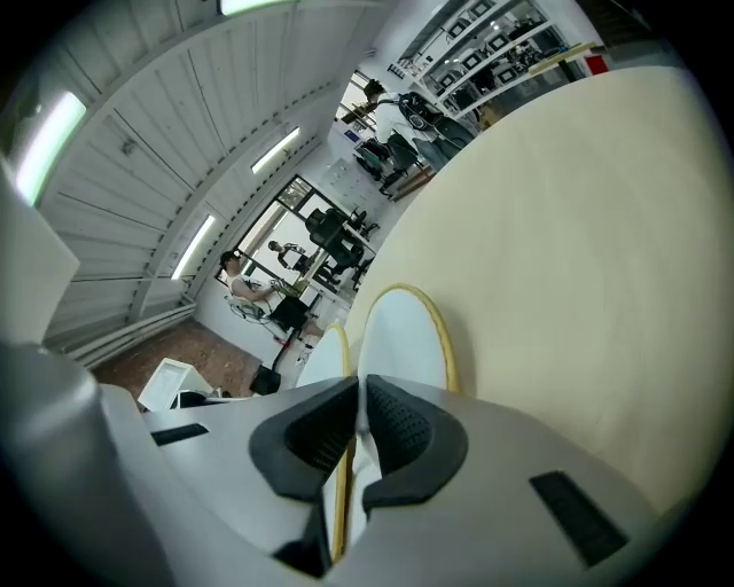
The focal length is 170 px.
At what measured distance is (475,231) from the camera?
20.1cm

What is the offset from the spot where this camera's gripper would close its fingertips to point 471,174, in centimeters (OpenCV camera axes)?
(22.8, -29.2, 17.7)

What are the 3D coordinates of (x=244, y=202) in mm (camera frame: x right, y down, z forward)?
(-2971, -2201, 3526)

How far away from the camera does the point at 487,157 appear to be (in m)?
0.264

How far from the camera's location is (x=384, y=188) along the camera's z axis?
4842mm

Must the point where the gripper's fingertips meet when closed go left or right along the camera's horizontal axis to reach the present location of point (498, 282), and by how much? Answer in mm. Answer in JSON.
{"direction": "right", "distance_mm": 133}

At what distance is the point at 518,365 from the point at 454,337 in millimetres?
63

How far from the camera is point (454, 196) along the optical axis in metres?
0.293

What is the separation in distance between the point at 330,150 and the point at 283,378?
19.710ft

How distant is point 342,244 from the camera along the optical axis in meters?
2.217

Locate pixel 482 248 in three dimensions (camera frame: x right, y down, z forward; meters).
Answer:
(0.138, -0.050, 0.177)

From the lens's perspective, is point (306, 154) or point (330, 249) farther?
point (306, 154)

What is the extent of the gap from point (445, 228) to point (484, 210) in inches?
2.72

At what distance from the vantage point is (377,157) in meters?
4.415

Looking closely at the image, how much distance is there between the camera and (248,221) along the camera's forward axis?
3878 mm

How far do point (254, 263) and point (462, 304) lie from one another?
502.1 cm

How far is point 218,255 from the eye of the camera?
3.581 metres

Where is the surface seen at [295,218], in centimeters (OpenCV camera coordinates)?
(-190.6, -199.8, 438.4)

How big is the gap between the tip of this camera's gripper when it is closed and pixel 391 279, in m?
0.224

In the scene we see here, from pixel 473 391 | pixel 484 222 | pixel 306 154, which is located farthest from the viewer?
pixel 306 154

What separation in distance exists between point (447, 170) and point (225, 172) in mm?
3188

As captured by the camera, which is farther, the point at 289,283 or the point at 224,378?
the point at 289,283

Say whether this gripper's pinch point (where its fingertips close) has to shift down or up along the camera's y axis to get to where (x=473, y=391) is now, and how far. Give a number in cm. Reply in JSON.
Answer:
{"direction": "down", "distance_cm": 2.3}

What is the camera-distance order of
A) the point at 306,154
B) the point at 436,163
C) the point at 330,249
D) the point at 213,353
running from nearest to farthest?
the point at 436,163, the point at 330,249, the point at 213,353, the point at 306,154

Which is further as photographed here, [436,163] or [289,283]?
[289,283]

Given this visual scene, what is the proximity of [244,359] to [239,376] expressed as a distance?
747 mm

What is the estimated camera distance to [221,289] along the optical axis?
12.251 feet
